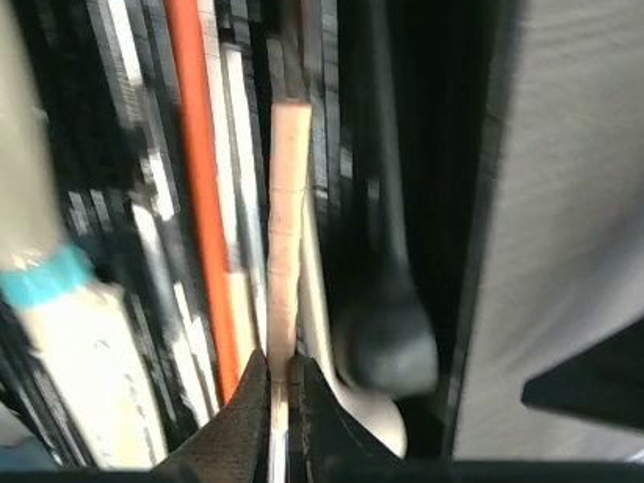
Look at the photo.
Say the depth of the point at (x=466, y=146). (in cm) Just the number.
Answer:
16.3
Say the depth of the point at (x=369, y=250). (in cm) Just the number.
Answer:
19.5
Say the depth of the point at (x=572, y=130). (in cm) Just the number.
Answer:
25.9
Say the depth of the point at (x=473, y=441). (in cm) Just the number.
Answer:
36.9
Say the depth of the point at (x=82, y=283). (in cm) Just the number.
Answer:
15.5
